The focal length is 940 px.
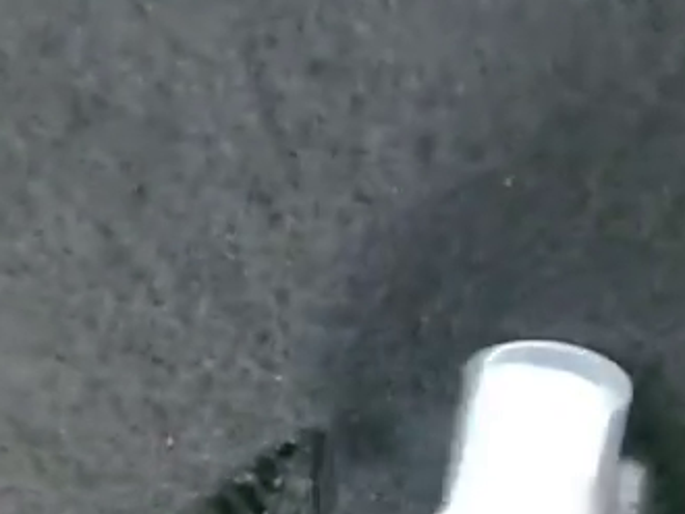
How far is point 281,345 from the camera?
0.131m

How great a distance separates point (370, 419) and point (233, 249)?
32 mm

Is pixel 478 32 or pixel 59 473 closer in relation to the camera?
pixel 478 32

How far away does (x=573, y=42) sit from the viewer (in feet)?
0.350

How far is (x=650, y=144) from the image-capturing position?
110mm

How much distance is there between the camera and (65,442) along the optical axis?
14.5 cm

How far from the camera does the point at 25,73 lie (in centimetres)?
11.9

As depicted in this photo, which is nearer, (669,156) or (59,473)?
(669,156)

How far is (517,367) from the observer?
0.126m

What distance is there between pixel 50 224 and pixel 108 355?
0.067 feet

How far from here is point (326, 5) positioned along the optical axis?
11.0 centimetres

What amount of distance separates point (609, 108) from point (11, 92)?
72 millimetres

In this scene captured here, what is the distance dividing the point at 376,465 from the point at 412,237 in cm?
3.8

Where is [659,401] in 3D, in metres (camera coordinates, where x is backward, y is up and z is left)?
(-0.126, -0.020, -0.044)

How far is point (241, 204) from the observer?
0.402 ft

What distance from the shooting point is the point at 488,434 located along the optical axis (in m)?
0.128

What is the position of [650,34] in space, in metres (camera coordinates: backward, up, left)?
(-0.105, 0.025, -0.034)

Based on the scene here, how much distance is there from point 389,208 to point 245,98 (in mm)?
22

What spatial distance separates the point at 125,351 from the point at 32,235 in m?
0.020

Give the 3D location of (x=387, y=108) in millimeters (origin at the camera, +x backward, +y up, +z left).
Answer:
(-114, 18, -5)
